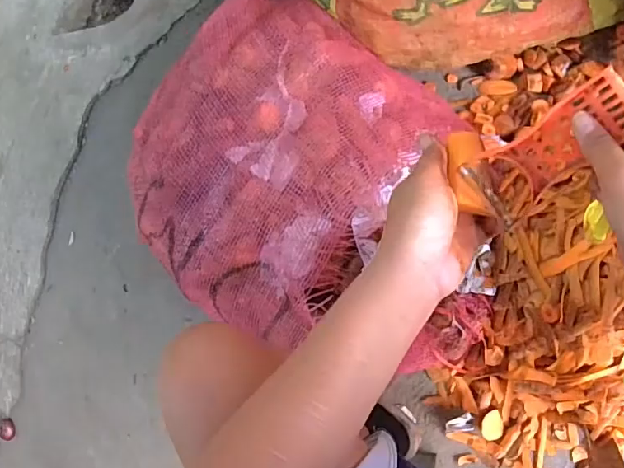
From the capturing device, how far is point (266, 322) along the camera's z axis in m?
0.739

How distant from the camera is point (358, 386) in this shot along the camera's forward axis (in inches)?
11.64

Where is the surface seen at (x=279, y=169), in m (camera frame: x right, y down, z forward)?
(-0.046, -0.088, 0.690)

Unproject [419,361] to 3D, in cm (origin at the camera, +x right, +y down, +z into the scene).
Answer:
(15.4, 18.5, 70.7)

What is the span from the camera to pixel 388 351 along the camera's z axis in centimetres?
30.0

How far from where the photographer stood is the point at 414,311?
301mm

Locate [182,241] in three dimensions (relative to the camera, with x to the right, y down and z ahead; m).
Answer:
(-0.197, 0.006, 0.749)

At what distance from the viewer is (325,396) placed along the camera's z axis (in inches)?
11.32

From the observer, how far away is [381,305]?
297 millimetres

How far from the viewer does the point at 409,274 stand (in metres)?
0.298

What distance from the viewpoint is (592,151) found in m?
0.260

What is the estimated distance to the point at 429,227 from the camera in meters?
0.300
